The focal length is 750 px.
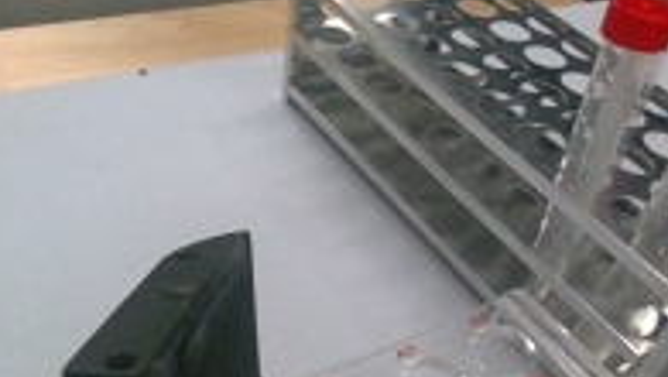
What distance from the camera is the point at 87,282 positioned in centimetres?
28.8

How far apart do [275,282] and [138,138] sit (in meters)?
0.113

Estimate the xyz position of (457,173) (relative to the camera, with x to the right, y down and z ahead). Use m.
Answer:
(0.050, -0.006, 0.297)

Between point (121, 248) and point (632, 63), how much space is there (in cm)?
20.3

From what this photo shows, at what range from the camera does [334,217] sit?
336 millimetres

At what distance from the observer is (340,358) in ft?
0.893

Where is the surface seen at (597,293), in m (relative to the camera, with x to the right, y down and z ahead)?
(0.090, 0.036, 0.245)

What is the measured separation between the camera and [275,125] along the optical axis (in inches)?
15.34

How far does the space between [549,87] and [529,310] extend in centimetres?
13.3

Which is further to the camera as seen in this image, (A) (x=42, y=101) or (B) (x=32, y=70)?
(B) (x=32, y=70)

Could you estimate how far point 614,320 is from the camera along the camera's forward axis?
239 millimetres

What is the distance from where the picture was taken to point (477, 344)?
0.191m

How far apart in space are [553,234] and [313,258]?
0.104 meters

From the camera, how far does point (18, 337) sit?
0.264 m

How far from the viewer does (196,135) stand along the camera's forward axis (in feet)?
1.227

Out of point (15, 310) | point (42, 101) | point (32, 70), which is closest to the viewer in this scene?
point (15, 310)

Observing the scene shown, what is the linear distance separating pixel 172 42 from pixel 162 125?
122mm

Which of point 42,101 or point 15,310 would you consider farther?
point 42,101

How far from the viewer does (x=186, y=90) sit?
404 mm

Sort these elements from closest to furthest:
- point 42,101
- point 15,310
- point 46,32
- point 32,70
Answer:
1. point 15,310
2. point 42,101
3. point 32,70
4. point 46,32

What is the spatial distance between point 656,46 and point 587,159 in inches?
1.69

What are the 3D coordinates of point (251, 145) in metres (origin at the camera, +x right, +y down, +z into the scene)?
(-0.039, -0.020, 0.373)

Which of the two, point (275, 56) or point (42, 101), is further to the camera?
point (275, 56)
